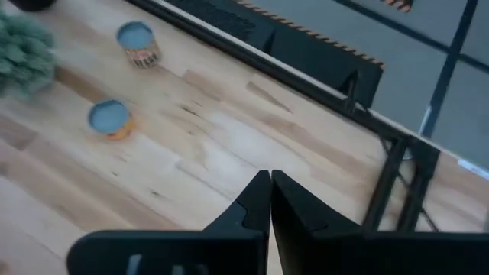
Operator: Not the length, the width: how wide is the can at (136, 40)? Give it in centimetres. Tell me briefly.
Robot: I'd estimate 5.8 cm.
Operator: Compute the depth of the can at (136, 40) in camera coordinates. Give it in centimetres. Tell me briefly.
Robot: Its depth is about 45.0 cm.
